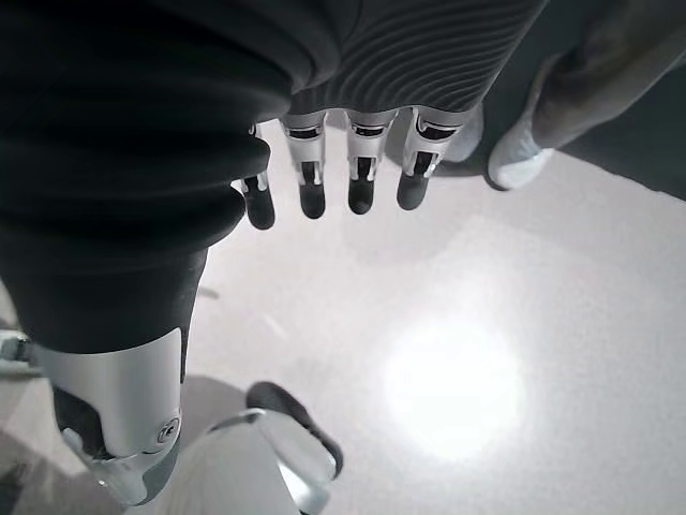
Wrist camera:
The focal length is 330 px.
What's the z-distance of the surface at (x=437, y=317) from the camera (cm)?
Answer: ~60.1cm
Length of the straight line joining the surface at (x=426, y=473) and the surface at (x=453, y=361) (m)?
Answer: ~0.187m
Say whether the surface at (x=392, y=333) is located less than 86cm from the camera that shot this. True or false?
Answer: True
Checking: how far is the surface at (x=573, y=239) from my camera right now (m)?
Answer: ~0.649m
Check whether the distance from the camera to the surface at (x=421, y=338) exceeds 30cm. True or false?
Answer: True
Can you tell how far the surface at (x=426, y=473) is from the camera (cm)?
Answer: ~53.9cm
